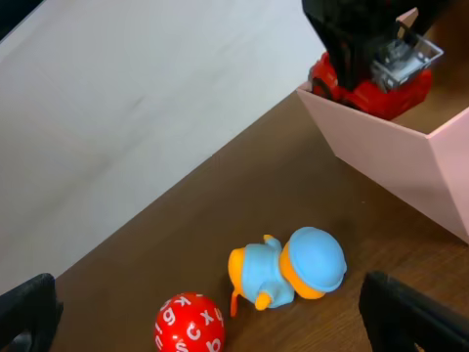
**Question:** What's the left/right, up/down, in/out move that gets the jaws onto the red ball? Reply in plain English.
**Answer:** The TCP reaches the red ball after a tool-frame translation of 19 millimeters left, 153 millimeters down and 114 millimeters forward.

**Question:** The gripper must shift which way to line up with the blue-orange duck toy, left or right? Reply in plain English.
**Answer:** Relative to the end effector, the blue-orange duck toy falls on the right.

